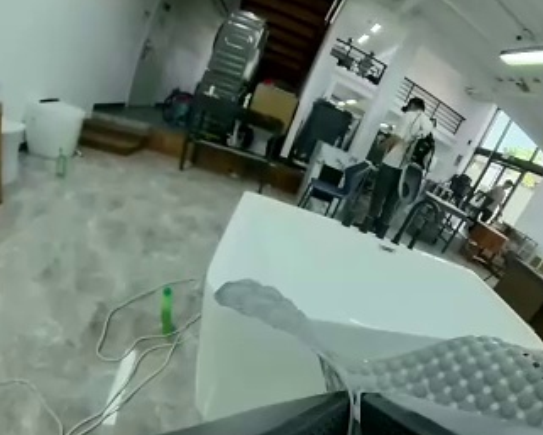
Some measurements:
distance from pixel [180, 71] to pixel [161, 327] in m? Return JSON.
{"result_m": 4.70}

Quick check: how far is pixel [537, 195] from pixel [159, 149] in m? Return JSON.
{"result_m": 6.76}

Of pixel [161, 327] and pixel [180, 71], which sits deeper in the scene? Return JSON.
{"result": "pixel [180, 71]"}

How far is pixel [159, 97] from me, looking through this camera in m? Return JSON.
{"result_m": 4.41}

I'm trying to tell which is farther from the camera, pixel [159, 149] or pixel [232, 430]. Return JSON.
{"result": "pixel [159, 149]"}

